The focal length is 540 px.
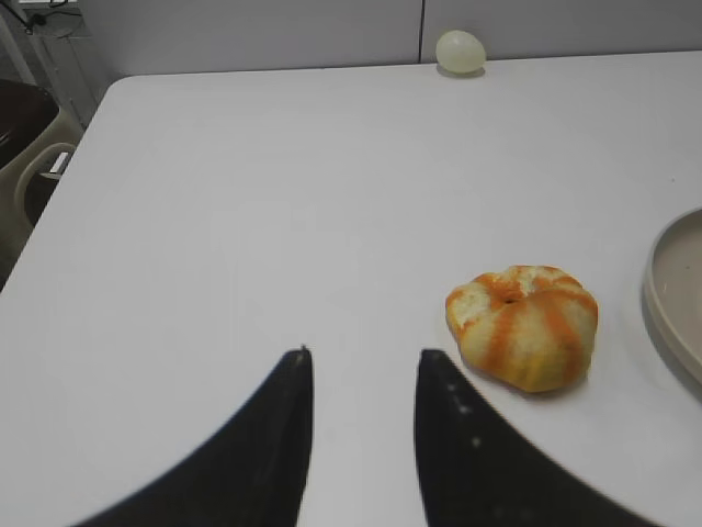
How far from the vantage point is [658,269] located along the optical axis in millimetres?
399

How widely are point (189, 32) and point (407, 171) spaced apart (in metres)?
0.321

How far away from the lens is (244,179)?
1.695 feet

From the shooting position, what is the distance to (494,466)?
0.249ft

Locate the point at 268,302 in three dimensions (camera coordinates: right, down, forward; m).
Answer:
(-0.064, 0.044, 0.413)

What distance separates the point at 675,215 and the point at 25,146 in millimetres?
862

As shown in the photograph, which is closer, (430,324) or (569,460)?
(569,460)

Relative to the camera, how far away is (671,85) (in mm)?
602

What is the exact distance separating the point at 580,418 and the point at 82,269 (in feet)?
1.274

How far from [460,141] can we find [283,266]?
0.230m

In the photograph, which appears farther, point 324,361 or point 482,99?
point 482,99

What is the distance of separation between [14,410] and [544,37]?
642mm

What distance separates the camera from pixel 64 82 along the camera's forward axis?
3.160 feet

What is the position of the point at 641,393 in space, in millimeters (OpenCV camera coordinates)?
(185, 95, 348)

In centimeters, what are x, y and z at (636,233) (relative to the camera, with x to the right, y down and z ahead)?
(23.4, -1.0, 44.5)

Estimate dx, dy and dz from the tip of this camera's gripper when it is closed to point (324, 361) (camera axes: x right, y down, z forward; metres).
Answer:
(-0.021, 0.045, 0.255)

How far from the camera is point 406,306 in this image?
1.321 feet

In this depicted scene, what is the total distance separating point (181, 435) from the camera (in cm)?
34.6

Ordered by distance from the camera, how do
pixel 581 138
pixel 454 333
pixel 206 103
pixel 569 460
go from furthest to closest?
pixel 206 103 > pixel 581 138 > pixel 454 333 > pixel 569 460

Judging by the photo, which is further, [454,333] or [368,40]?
[368,40]

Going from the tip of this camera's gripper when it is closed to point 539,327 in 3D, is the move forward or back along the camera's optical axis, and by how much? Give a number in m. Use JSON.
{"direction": "forward", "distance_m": 0.207}

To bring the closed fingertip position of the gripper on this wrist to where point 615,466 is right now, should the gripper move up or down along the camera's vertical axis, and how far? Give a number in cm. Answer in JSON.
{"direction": "down", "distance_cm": 9.4}

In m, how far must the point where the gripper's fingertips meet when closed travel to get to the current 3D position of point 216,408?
0.263

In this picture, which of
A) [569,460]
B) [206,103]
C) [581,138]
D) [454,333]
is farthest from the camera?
[206,103]

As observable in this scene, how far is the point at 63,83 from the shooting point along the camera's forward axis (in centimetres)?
97.7

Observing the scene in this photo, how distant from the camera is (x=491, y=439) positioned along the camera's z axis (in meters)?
0.083

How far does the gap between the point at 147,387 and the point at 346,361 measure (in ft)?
0.445
